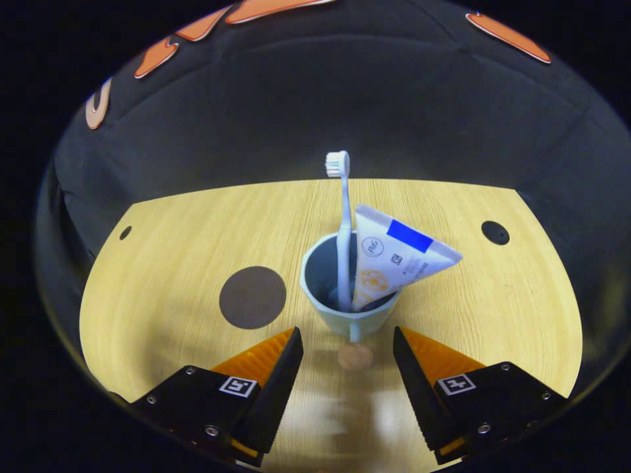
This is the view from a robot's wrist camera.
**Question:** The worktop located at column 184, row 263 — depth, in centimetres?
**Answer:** 30.8 cm

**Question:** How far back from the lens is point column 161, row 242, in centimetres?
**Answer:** 35.7 cm

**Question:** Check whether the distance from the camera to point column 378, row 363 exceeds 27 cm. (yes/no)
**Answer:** No

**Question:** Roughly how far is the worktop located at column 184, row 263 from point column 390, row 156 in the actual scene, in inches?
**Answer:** 15.8 in

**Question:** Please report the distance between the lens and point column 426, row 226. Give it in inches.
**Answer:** 11.0 in

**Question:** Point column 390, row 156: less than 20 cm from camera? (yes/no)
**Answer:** No

